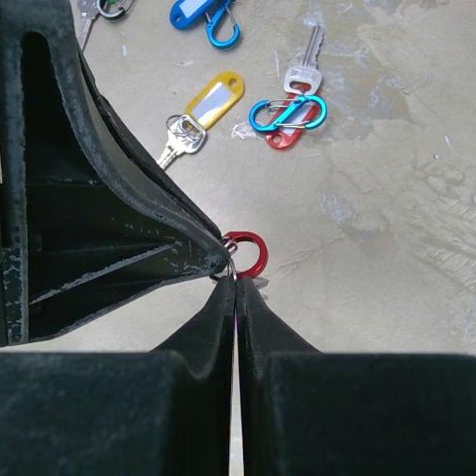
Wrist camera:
Question: position of the yellow tag wrt camera, x right, y down, z forward, units millimeters?
Answer: (-10, -105, 268)

Question: Where would the blue clip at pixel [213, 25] be in the camera's coordinate system (x right, y down, z forward)? Give x, y, z in millimeters.
Answer: (-18, -153, 272)

